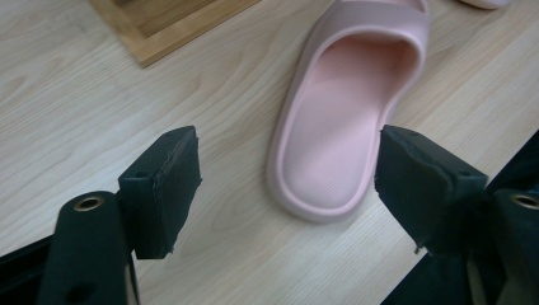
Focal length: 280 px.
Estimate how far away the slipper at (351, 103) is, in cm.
25.0
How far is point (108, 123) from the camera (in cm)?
24.9
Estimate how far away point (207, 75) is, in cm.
27.3
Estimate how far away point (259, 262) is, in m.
0.22
